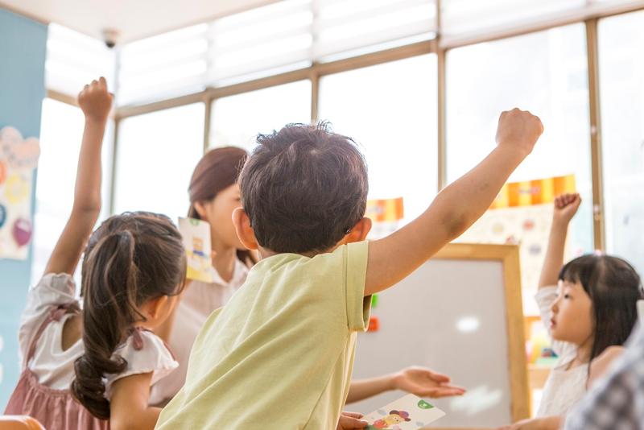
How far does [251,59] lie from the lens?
580 cm

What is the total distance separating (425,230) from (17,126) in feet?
15.7

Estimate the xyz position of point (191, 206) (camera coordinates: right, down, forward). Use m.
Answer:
(-0.38, -0.02, 2.07)

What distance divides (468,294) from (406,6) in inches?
122

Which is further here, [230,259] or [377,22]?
[377,22]

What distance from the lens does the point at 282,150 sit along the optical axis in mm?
1063

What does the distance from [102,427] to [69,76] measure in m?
5.23

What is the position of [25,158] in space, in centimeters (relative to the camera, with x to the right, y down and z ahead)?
(-209, -40, 500)

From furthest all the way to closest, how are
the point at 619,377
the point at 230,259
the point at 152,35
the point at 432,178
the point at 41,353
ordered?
the point at 152,35
the point at 432,178
the point at 230,259
the point at 41,353
the point at 619,377

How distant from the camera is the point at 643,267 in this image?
4.02 meters

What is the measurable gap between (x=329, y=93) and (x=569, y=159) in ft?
6.33

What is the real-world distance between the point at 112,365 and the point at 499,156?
812 mm

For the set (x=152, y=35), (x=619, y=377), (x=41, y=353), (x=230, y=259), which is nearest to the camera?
(x=619, y=377)

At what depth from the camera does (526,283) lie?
4.39 meters

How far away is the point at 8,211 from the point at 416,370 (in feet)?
13.0

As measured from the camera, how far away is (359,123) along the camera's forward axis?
5301mm

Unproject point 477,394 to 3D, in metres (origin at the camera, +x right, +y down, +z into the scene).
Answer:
(0.53, 0.62, 2.44)

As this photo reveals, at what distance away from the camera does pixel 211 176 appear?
203 cm

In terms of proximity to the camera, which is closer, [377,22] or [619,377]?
[619,377]

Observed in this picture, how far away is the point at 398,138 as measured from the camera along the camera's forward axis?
16.7ft

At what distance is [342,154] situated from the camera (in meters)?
1.04

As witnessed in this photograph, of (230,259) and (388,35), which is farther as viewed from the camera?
(388,35)

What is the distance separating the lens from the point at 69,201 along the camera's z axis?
615 centimetres
